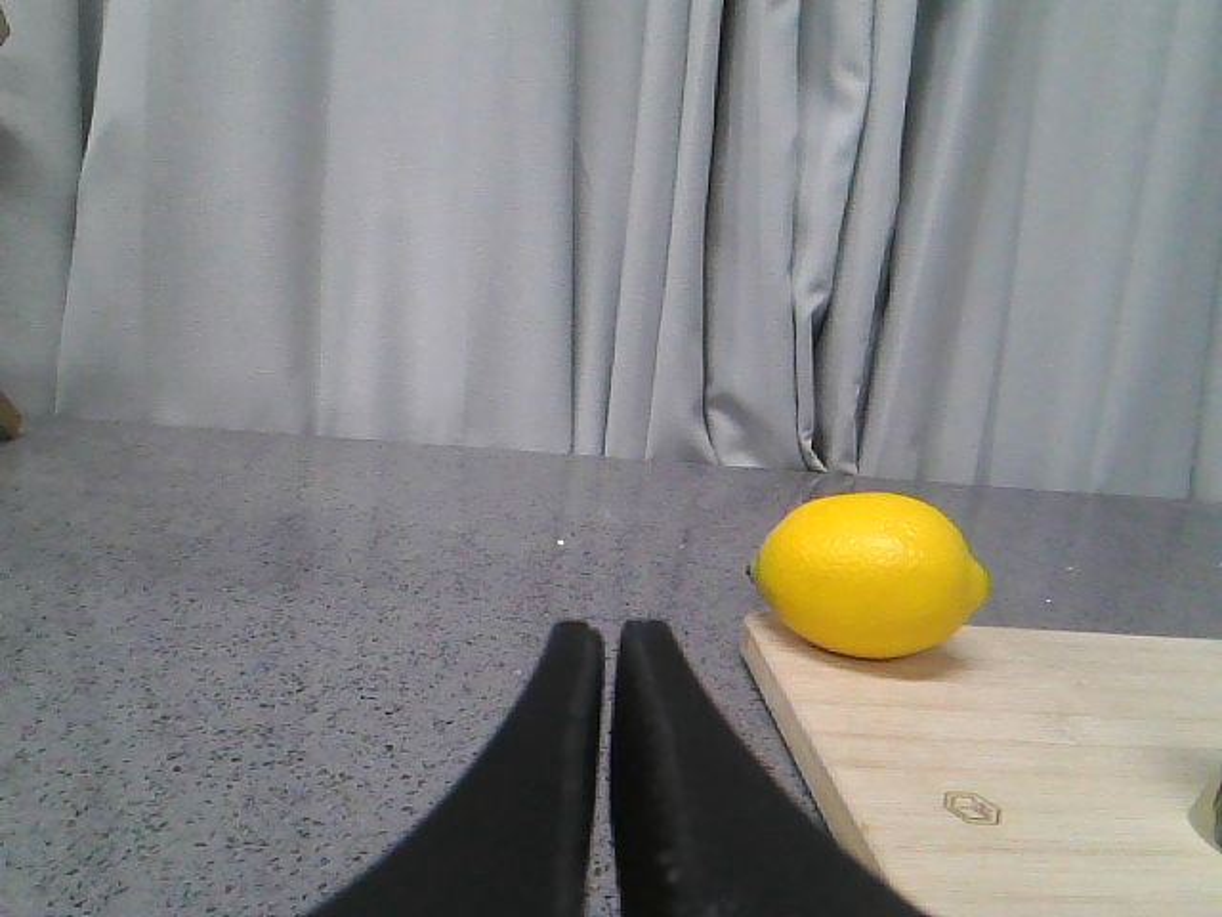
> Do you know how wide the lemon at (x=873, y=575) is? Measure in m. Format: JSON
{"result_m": 0.075}
